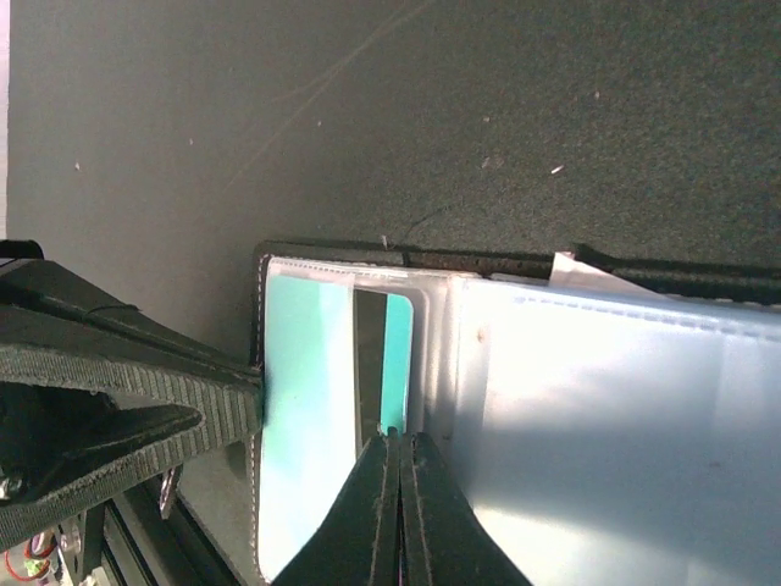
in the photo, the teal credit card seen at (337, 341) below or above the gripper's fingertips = above
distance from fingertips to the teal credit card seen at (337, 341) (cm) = 3.1
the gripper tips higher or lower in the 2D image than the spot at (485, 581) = higher
